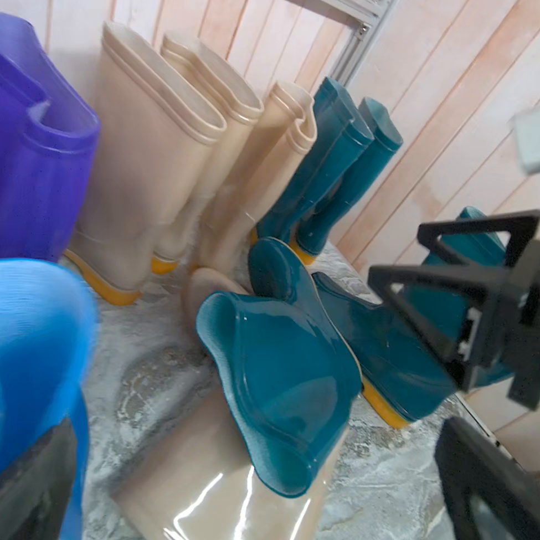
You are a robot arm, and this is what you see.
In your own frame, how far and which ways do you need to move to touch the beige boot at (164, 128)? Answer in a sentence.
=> In gripper coordinates, the offset from the fingertips to the beige boot at (164, 128) is 8.1 centimetres to the left, 1.1 centimetres up and 26.5 centimetres forward.
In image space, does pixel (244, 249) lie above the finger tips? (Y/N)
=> Y.
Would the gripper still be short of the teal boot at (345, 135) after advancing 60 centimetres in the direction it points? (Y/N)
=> N
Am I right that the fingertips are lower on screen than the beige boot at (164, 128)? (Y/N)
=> Y.
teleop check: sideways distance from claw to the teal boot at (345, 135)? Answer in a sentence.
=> The TCP must translate sideways to align with the teal boot at (345, 135), by 11.6 centimetres to the right.
